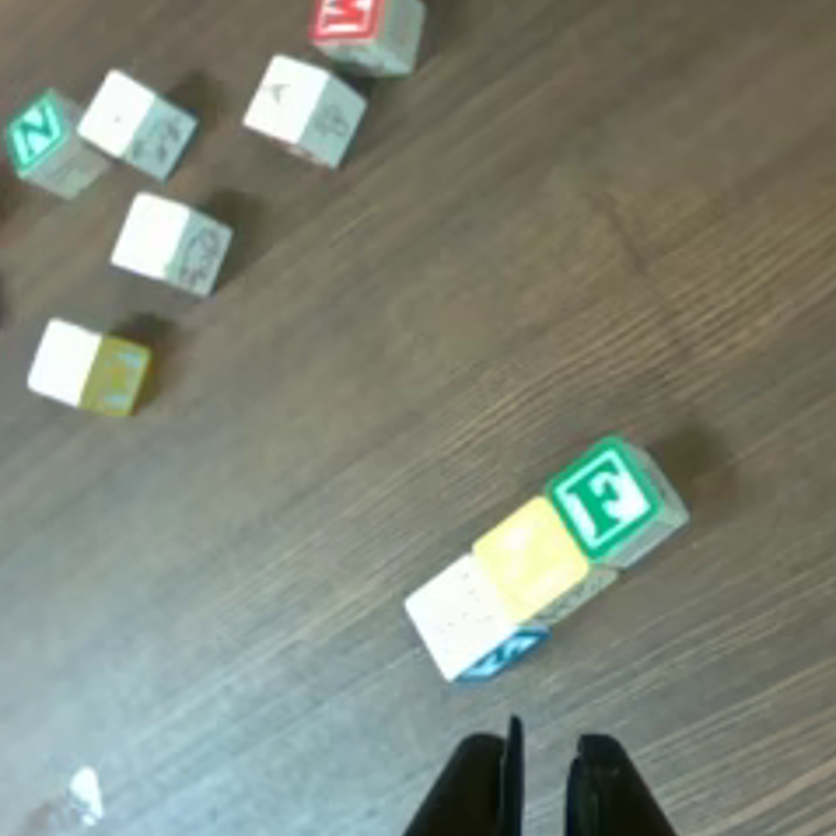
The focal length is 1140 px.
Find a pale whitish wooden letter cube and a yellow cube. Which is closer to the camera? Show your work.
Pale whitish wooden letter cube: pixel (309, 110), depth ~ 43.1 cm
Yellow cube: pixel (540, 571), depth ~ 35.1 cm
Comparison: 35.1 < 43.1
Closer to the camera: yellow cube
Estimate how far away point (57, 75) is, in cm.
53.5
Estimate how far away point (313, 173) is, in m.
0.460
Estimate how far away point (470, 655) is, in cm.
35.5
